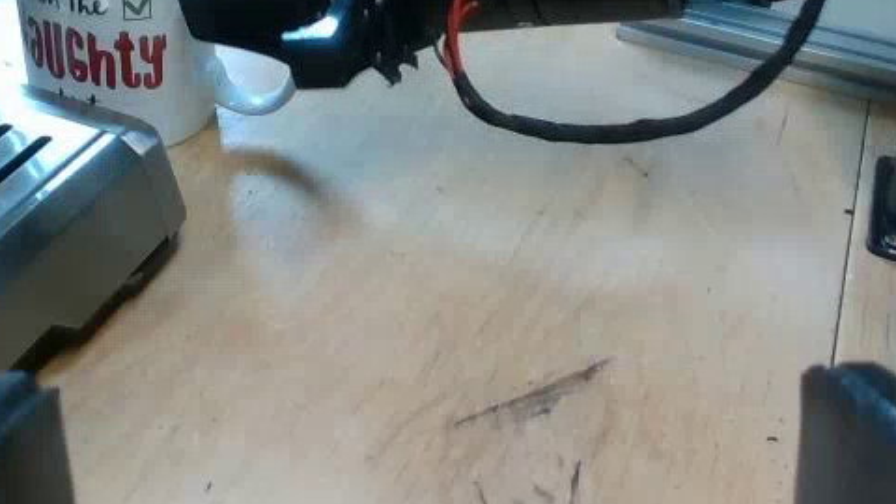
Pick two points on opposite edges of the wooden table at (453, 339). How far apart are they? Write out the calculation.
Physical size ≈ 29.4 cm
Edges: (92, 339), (885, 339)
Apparent size = 885 - 92 = 793 px
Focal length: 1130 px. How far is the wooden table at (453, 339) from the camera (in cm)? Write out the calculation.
Distance from the camera = focal length * physical size / apparent size = 1130 * 29.4 / 793 = 41.9 cm
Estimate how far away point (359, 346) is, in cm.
40.5
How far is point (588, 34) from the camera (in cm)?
61.8
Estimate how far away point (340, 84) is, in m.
0.39
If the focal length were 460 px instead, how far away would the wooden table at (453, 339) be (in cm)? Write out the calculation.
Distance from the camera = focal length * physical size / apparent size = 460 * 29.4 / 793 = 17.1 cm
